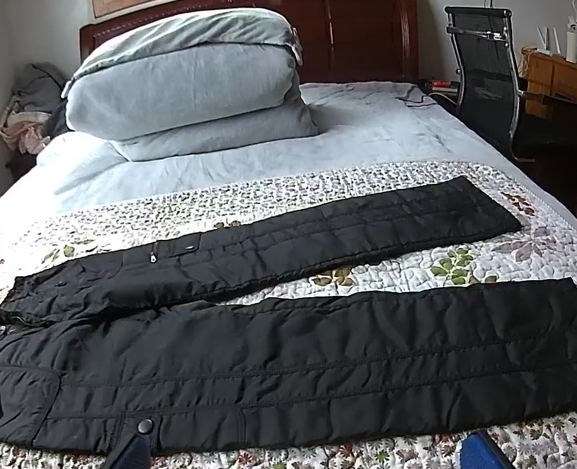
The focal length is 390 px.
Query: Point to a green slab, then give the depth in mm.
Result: no green slab in view
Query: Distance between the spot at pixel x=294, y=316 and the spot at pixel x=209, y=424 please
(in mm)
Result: 172
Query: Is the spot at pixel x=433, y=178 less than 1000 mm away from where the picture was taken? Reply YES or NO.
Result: YES
